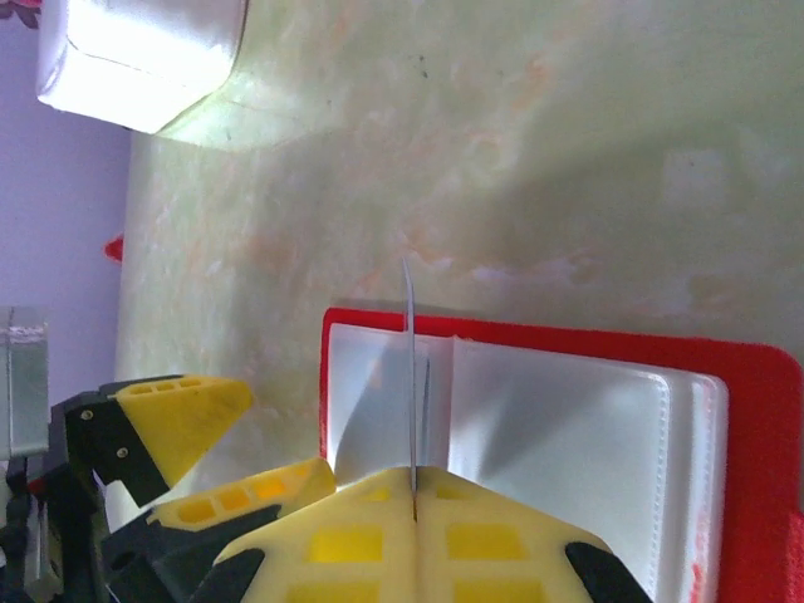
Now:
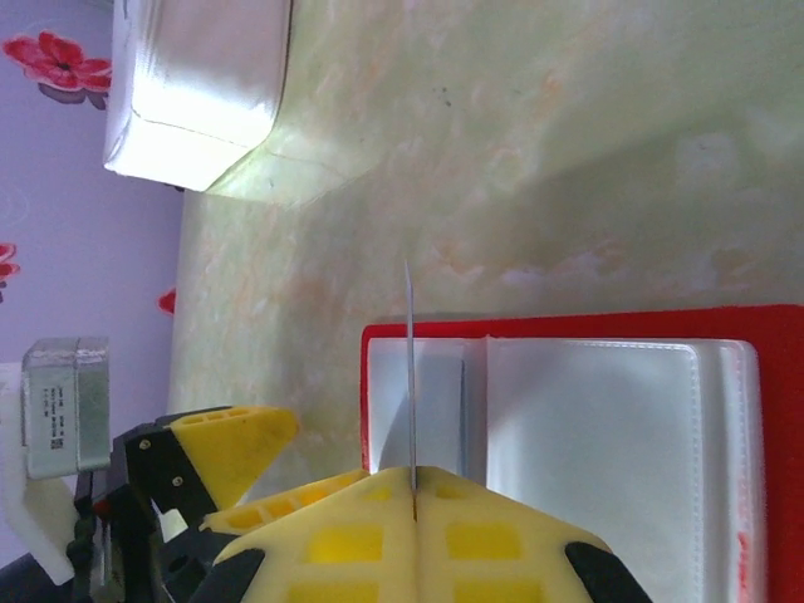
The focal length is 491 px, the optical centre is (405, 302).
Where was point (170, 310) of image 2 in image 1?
[117, 258]
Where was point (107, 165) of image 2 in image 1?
[41, 97]
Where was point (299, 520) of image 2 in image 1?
on the gripper
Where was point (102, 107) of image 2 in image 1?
[33, 25]
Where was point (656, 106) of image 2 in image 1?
[647, 111]
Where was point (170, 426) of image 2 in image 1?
[115, 396]
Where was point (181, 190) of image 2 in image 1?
[128, 130]
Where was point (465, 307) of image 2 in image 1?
[431, 297]
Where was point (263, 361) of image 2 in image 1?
[217, 325]
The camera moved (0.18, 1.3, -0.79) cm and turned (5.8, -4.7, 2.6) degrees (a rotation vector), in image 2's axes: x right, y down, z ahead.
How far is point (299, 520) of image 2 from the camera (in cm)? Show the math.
In image 1: it moves with the camera, so can't triangulate
Estimated depth ≈ 7.1 cm
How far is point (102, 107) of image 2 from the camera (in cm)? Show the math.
In image 1: (33, 25)
Lens distortion: small
With the camera's turn undone = (33, 25) rotated by (-5.8, 4.7, -2.6) degrees = (98, 114)
Disparity in y = 114 - 107 = 7 px, too small to triangulate
Estimated depth ≈ 63.8 cm
